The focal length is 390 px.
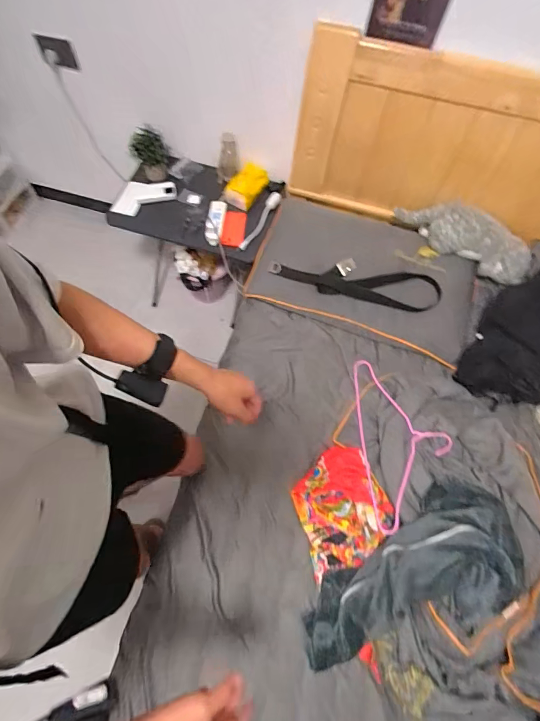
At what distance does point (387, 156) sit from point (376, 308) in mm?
510

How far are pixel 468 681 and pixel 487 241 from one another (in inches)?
42.32

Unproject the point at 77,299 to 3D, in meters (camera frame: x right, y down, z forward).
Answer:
(-0.244, -0.079, 0.490)

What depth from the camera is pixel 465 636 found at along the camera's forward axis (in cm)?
81.0

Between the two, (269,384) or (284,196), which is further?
(284,196)

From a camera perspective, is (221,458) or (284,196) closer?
(221,458)

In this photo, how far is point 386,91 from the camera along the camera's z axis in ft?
3.391

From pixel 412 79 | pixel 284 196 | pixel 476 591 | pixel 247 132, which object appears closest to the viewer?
pixel 476 591

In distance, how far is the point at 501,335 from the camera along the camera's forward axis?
123.3 centimetres

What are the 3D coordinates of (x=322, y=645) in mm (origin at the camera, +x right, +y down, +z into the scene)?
(113, 612, 909)

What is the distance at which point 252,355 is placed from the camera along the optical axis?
1174 mm

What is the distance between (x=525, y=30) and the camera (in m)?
0.883

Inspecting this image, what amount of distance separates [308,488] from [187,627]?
1.339 feet

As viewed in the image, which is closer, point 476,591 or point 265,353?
point 476,591

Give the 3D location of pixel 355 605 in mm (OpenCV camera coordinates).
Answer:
(185, 529, 909)

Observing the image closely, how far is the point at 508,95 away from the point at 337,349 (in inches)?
30.65

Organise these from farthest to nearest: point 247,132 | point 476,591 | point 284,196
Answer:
point 247,132 → point 284,196 → point 476,591

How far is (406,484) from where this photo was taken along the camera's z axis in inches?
39.89

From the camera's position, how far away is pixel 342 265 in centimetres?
121.6

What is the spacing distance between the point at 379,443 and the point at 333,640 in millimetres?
446

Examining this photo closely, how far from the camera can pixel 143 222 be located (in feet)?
4.642

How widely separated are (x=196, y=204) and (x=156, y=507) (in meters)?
1.372

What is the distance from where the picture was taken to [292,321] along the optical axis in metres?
1.197
